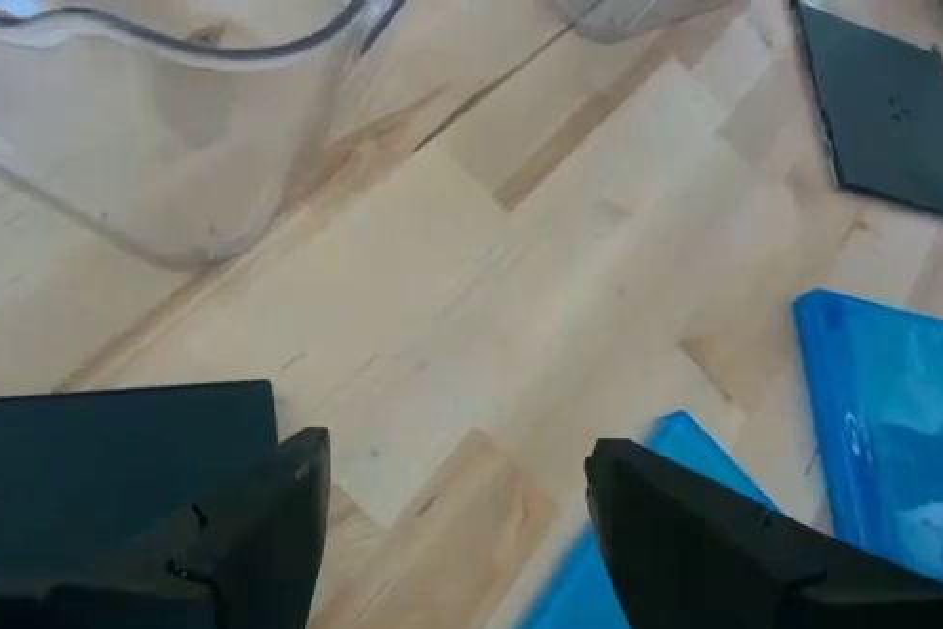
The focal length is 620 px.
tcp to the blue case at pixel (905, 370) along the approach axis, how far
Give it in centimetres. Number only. 18.5
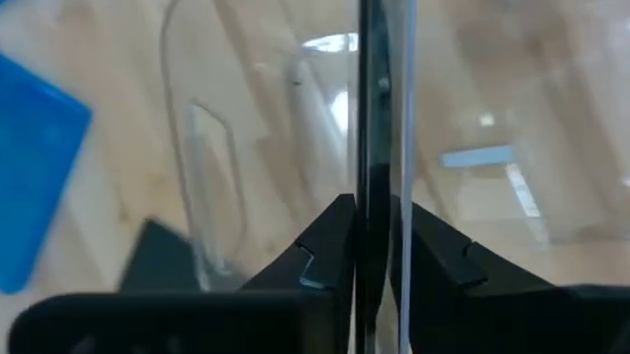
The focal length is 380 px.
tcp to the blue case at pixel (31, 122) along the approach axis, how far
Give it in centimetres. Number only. 19.2
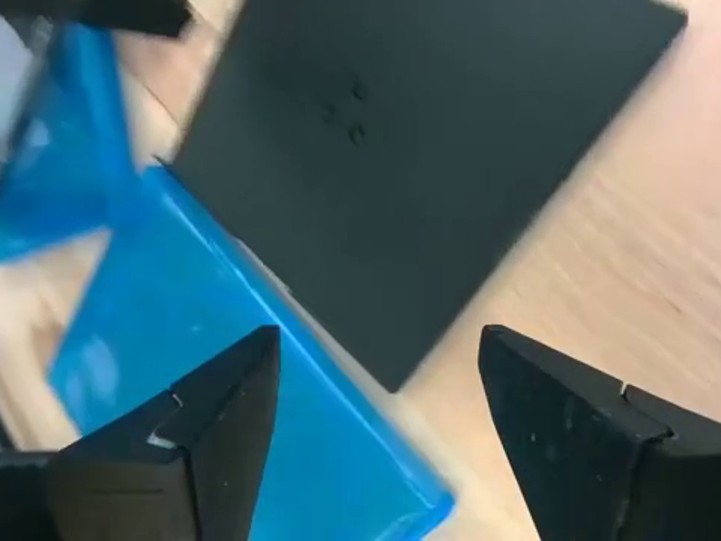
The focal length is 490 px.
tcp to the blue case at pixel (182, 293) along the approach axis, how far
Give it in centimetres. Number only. 9.6
